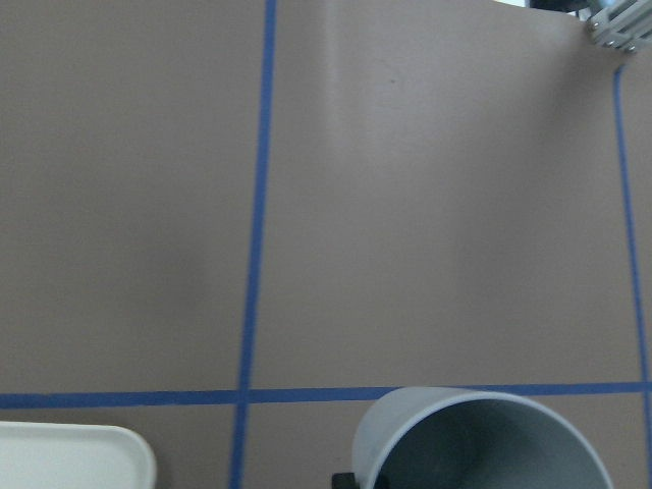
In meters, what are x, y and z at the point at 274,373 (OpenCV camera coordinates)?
(-0.039, 0.096, 0.360)

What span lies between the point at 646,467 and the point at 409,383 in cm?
24.7

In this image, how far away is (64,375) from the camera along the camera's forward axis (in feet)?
1.060

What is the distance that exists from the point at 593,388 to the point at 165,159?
0.423 m

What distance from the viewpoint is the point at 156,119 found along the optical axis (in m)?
0.375

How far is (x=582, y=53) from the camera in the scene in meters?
0.508

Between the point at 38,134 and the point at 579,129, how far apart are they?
1.620 feet

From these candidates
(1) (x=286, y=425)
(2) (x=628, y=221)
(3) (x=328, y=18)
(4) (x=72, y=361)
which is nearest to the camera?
(4) (x=72, y=361)

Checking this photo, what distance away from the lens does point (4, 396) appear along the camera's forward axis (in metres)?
0.311

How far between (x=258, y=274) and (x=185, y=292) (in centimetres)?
5.6

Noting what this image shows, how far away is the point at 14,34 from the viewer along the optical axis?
360 mm

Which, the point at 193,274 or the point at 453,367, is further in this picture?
the point at 453,367

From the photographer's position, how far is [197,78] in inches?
15.38

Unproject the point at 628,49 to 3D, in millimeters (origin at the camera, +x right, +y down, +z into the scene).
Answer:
(337, -221, 526)

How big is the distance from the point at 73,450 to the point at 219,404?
97mm

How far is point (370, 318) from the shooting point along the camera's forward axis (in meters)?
0.389

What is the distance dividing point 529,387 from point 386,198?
0.208m

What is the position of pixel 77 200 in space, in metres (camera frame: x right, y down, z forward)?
(-0.183, -0.035, 0.348)

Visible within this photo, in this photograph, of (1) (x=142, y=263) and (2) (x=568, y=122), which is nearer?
(1) (x=142, y=263)

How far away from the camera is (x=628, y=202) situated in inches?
19.08

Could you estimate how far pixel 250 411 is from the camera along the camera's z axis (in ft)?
1.147

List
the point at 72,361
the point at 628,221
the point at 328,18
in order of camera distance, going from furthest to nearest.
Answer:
the point at 628,221, the point at 328,18, the point at 72,361
